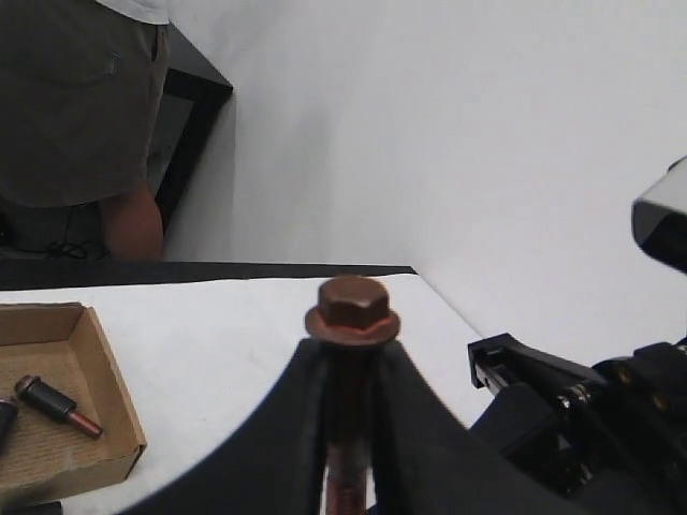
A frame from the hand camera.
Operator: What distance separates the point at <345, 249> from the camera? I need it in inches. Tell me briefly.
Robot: The point at <345, 249> sits 41.9 inches from the camera.
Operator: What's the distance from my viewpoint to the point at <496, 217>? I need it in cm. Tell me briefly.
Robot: The camera is separated from the point at <496, 217> by 83.6 centimeters.
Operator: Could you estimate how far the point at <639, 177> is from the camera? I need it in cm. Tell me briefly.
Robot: The distance between the lens and the point at <639, 177> is 68.8 centimeters.
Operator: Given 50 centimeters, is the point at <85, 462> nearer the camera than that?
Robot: Yes.
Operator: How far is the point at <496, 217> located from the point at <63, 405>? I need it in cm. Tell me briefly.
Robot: Measured in 3D, the distance from the point at <496, 217> to the point at <63, 405> is 64.3 centimeters.
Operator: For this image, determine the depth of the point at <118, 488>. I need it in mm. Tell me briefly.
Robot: Measured from the camera, the point at <118, 488> is 392 millimeters away.
